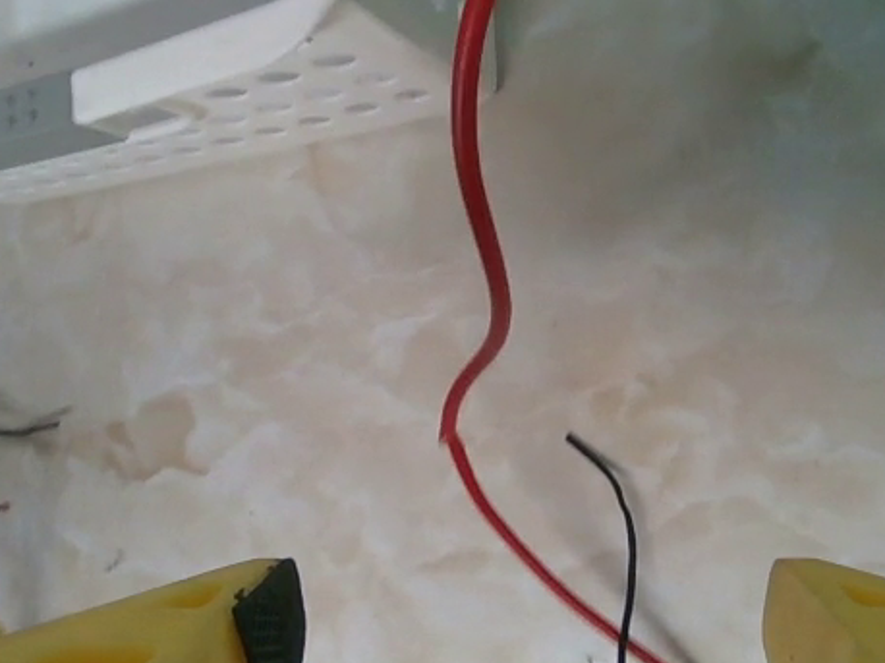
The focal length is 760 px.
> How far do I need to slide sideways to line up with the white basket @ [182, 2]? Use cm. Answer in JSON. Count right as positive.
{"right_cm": -11.2}
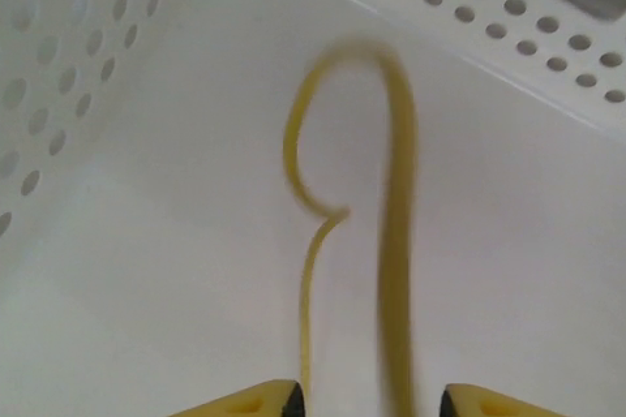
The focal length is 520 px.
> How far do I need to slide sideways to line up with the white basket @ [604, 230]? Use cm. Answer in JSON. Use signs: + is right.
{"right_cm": 10.0}
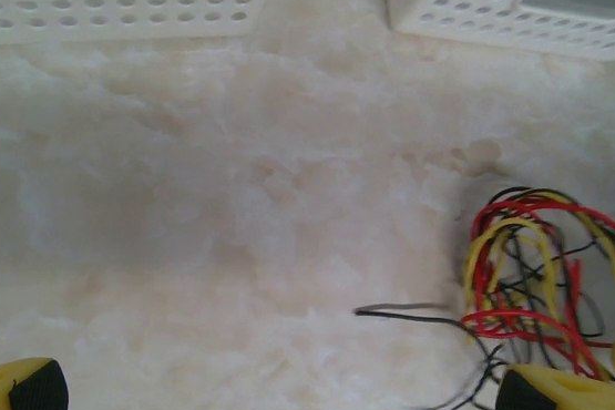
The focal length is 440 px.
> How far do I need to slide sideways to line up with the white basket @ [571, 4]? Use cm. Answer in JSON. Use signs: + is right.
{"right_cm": 16.9}
